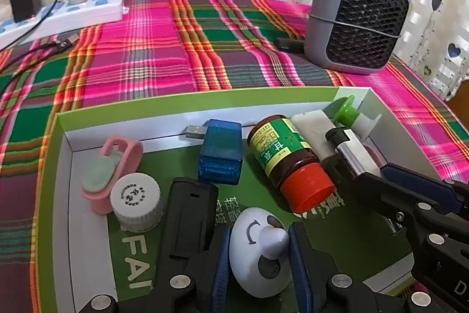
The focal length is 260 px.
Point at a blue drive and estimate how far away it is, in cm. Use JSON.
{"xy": [220, 158], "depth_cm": 13.1}
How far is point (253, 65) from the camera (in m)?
0.246
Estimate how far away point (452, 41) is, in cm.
60.4
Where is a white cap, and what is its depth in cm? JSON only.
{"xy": [134, 197], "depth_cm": 11.9}
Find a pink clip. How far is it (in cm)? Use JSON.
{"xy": [132, 148], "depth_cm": 13.6}
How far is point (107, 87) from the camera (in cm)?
19.2
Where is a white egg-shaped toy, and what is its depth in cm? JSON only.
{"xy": [258, 241], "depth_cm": 11.0}
